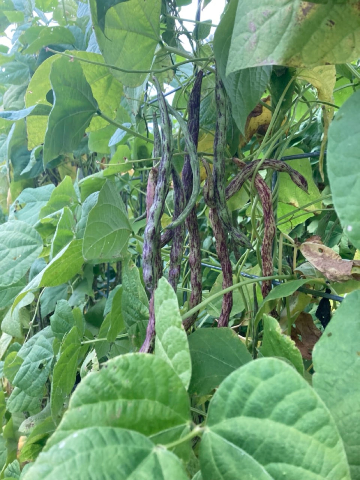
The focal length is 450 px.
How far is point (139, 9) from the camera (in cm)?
40.9
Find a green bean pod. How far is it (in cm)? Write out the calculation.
Position in the image: (221, 166)
Endpoints: (217, 70), (237, 244)
Span in the image = √((237 - 217)² + (244 - 70)²) = 175 px
Physical span ≈ 15.1 cm
Depth = focal length · physical span / span in the image = 450 · 15.1 / 175 = 38.8 cm
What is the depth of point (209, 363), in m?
0.35
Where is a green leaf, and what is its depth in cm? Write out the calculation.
Position in the image: (129, 401)
Endpoints: (68, 406), (186, 395)
Span in the image = √((186 - 68)² + (406 - 395)²) = 119 px
Physical span ≈ 6.7 cm
Depth = focal length · physical span / span in the image = 450 · 6.7 / 119 = 25.3 cm
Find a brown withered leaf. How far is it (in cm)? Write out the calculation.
Position in the image: (306, 334)
Endpoints: (303, 311), (307, 359)
Span in the image = √((307 - 303)² + (359 - 311)²) = 48 px
Physical span ≈ 4.6 cm
Depth = focal length · physical span / span in the image = 450 · 4.6 / 48 = 43.1 cm
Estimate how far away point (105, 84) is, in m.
0.52
